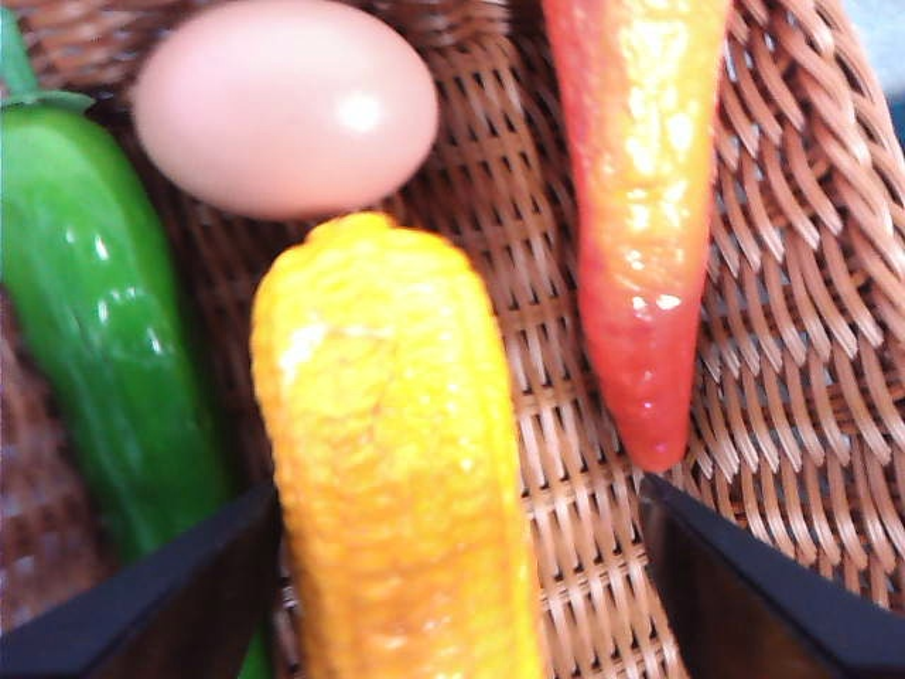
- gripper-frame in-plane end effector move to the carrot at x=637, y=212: Right by 3 centimetres; up by 5 centimetres
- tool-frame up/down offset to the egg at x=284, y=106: Up by 7 centimetres
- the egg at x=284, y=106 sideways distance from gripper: Left by 4 centimetres
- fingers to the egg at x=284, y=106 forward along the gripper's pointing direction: 3 centimetres
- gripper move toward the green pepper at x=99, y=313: Left by 7 centimetres; up by 3 centimetres; forward by 1 centimetre
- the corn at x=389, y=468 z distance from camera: 11 centimetres
